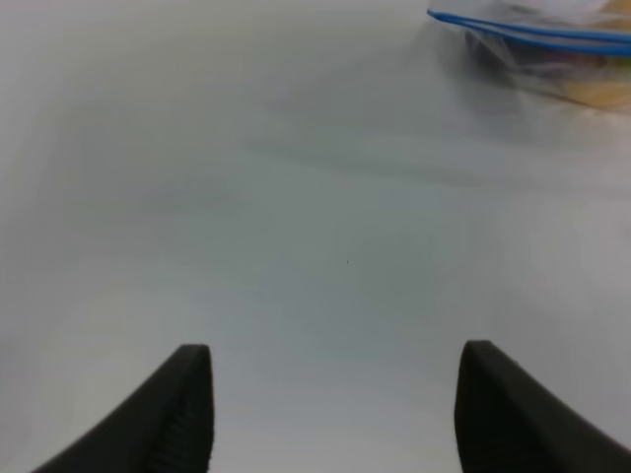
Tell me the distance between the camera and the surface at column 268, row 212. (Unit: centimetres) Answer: 37.9
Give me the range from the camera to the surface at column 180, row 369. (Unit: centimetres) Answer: 10.7
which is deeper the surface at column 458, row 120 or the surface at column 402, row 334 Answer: surface at column 458, row 120
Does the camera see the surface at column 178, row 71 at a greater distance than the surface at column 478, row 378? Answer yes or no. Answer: Yes
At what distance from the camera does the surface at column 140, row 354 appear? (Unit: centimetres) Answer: 33.1
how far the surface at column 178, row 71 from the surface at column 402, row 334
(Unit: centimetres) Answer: 25.6
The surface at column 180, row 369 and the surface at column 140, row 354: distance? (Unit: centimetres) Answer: 23.8
